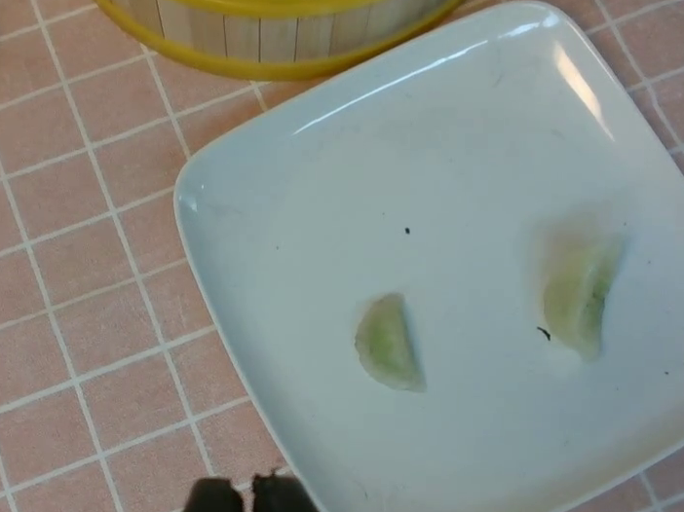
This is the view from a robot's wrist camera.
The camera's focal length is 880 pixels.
How long is the green dumpling at (385, 352), measured along its longest visible side (cm)? Roughly is fine.
Answer: It's about 4 centimeters long.
Let me know the depth of the green dumpling at (385, 352). Use cm. Roughly is fine.
Answer: The camera is 43 centimeters from the green dumpling at (385, 352).
Would you say the green dumpling at (385, 352) is wider than 1 centimeter?
Answer: Yep
